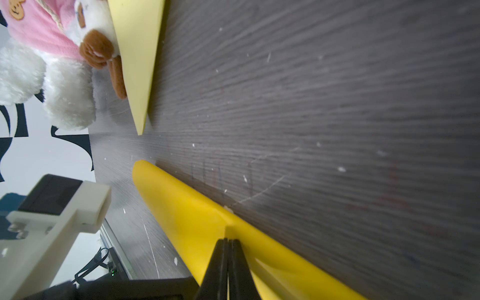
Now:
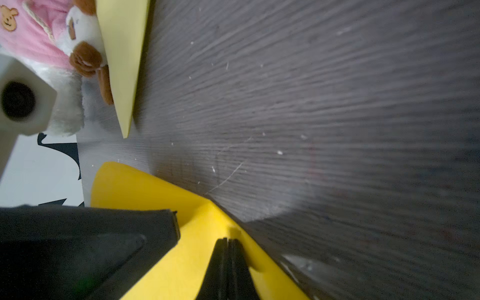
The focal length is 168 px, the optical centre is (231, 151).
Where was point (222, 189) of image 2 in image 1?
[256, 202]
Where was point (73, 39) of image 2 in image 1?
[83, 27]
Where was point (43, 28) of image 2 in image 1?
[51, 16]
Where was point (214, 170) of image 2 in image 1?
[245, 180]
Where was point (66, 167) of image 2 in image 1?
[79, 158]
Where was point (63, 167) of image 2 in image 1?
[76, 158]
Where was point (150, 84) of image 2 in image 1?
[167, 78]
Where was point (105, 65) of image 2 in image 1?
[117, 56]
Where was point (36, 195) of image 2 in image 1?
hidden
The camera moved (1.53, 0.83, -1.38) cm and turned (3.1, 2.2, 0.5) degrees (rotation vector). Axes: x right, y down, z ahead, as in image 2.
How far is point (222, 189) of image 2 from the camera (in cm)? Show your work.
Match in image 1: (256, 202)
Lens distortion: small
Corrected for the turn = (256, 202) rotated by (-3.1, -2.2, -0.5) degrees = (250, 212)
Disparity in x = 250 - 222 = 28 px
Pixels from centre = 250 - 231 = 19 px
Depth = (focal length * move right - pixels from centre * move ahead) / disparity = (168 * 1.53 - 19 * (-1.38)) / 28 = (257.04 - (-26.22)) / 28 = 283.26 / 28 = 10.1 cm
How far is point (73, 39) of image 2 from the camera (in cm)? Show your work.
Match in image 1: (83, 27)
Lens distortion: small, but non-square pixels can throw off triangulation
Depth ≈ 19.0 cm
